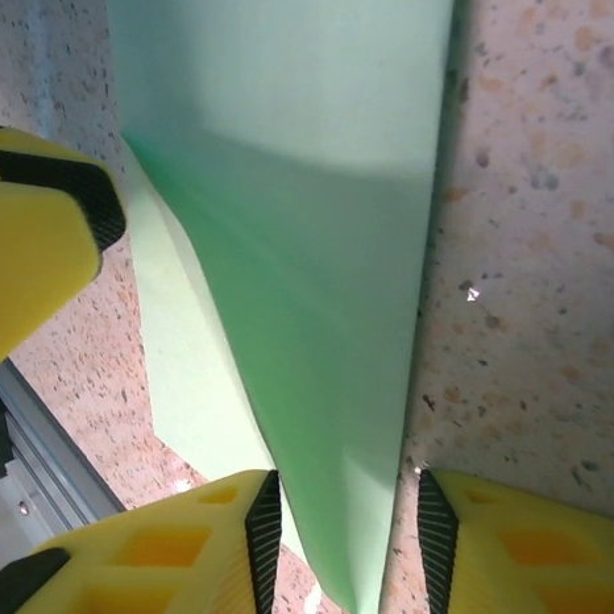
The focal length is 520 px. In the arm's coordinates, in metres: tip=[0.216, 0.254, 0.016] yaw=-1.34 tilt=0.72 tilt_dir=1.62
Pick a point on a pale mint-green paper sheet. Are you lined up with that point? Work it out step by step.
Pale mint-green paper sheet: pixel (279, 100)
Spot straight below the gripper: (380, 469)
Error right in the picture ≈ -0.023 m
Error up in the picture ≈ 0.068 m
Picture right, in the arm's axes = (cos(yaw), sin(yaw)) = (cos(-1.34), sin(-1.34)) = (0.229, -0.973)
Picture up, in the arm's axes = (-sin(yaw), cos(yaw)) = (0.973, 0.229)
Move = error right * picture right + error up * picture up = -0.023 * (0.229, -0.973) + 0.068 * (0.973, 0.229) = (0.061, 0.038) m
Target = tip + move = (0.216, 0.254) + (0.061, 0.038) = (0.277, 0.292) m
Distance to move = sqrt(0.061^2 + 0.038^2) = 0.072 m
Lined up (within 0.02 m)? 0.072 >= 0.02, so no
